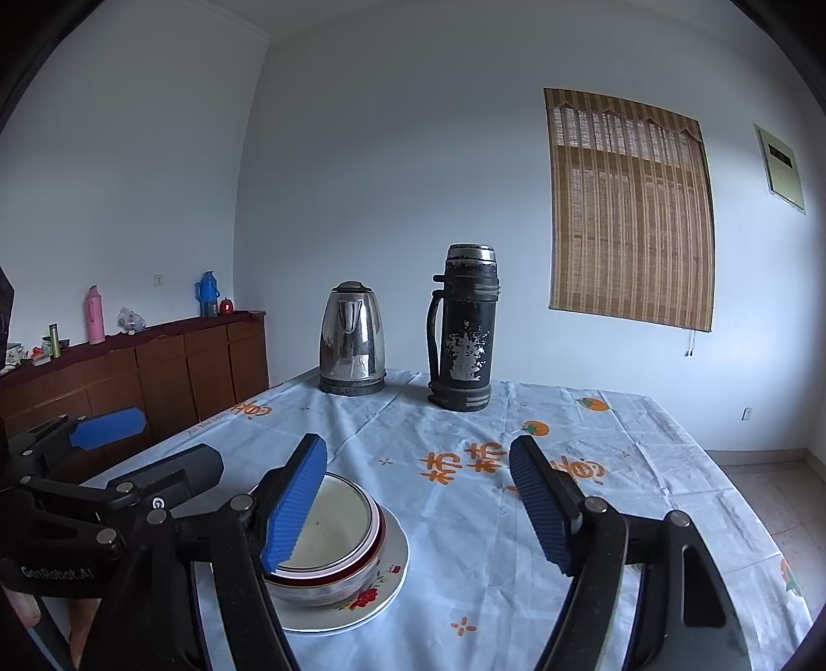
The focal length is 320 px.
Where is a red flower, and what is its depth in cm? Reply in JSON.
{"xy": [368, 595], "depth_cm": 19.1}
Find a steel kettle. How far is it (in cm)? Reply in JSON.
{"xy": [351, 350], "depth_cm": 69.6}
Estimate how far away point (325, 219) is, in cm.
206.3
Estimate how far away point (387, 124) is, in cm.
175.8
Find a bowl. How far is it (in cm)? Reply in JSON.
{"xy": [348, 548], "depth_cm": 19.2}
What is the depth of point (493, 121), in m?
1.55
